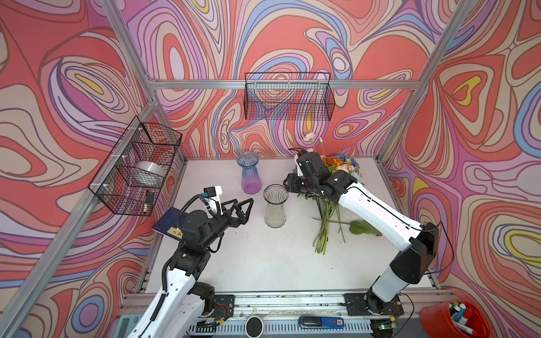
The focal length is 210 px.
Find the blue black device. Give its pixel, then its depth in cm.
(307, 322), 66.5 cm
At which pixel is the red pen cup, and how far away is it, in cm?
(456, 318), 66.6 cm
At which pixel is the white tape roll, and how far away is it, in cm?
(150, 173), 71.3 cm
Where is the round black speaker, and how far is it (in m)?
(254, 325), 0.663 m
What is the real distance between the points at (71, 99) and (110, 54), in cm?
27.0
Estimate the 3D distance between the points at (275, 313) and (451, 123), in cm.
95.8
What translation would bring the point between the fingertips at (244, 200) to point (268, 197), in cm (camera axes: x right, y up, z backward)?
8.3, -0.2, -12.3
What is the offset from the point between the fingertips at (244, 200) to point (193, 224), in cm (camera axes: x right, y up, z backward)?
-10.4, -4.2, 18.7
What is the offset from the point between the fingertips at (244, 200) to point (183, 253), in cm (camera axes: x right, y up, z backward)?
-13.7, -12.3, 17.1
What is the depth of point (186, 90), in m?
0.960
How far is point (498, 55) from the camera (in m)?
0.616
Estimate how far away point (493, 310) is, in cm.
63.3
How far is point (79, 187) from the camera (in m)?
0.600
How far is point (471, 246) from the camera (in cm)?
70.0
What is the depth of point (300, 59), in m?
0.886
